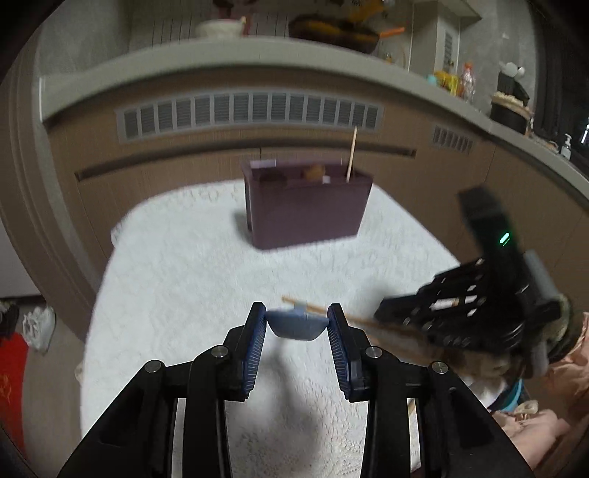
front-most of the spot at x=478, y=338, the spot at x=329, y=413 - The spot at x=478, y=338.
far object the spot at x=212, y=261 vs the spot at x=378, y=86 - The spot at x=378, y=86.
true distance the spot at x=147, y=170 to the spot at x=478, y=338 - 559 mm.
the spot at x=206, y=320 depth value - 231 mm.
